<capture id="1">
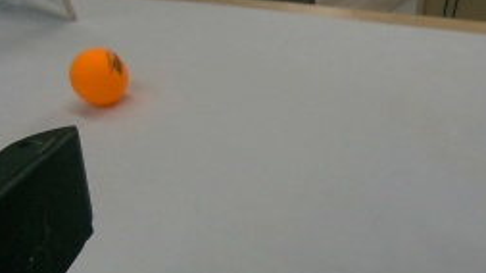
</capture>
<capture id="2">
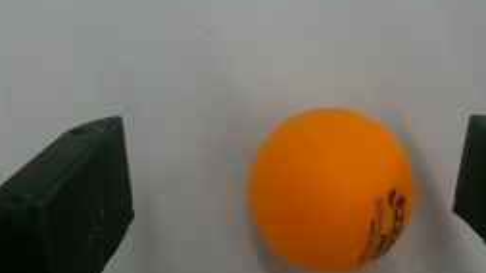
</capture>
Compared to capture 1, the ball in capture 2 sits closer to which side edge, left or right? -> right
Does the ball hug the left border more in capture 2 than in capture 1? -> no
